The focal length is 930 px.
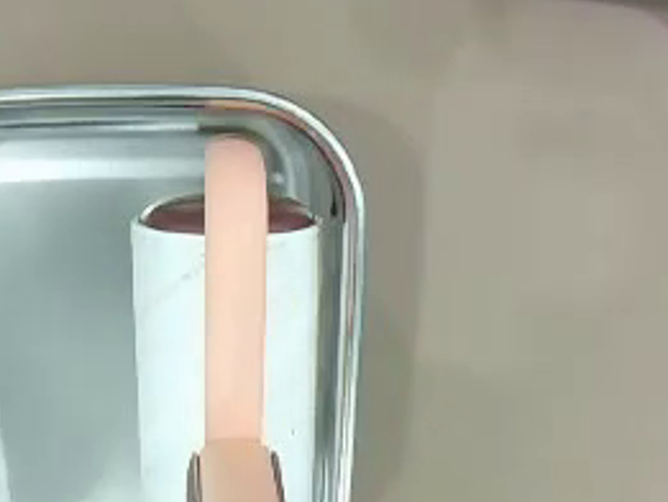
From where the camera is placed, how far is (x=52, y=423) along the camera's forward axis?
268 millimetres

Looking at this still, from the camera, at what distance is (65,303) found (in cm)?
25.9

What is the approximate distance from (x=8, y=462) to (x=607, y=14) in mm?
224

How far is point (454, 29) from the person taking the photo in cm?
25.4

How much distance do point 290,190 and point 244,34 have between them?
0.049m

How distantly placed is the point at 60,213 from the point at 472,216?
0.384 ft

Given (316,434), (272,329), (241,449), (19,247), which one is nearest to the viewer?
(241,449)

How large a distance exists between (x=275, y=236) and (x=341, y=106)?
0.259 feet

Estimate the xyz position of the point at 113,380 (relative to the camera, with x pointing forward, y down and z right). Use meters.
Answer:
(0.267, 0.037, -0.065)

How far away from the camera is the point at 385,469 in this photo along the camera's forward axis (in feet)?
0.934

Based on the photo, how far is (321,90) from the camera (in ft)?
0.835

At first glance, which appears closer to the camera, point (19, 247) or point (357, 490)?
point (19, 247)

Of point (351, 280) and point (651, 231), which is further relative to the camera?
point (651, 231)

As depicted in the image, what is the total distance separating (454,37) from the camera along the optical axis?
0.254m

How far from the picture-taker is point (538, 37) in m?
0.257

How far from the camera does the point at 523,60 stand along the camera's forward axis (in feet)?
0.846

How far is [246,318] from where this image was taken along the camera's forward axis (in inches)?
6.72

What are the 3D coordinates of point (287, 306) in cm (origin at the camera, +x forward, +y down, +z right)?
(19.0, 1.1, -0.9)

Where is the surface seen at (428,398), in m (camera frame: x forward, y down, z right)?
(0.280, 0.044, 0.029)

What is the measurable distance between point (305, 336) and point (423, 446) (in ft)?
0.343

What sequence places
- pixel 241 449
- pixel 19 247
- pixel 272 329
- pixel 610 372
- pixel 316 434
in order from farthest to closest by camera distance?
pixel 610 372
pixel 19 247
pixel 316 434
pixel 272 329
pixel 241 449

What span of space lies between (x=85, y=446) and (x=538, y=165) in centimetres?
15.9
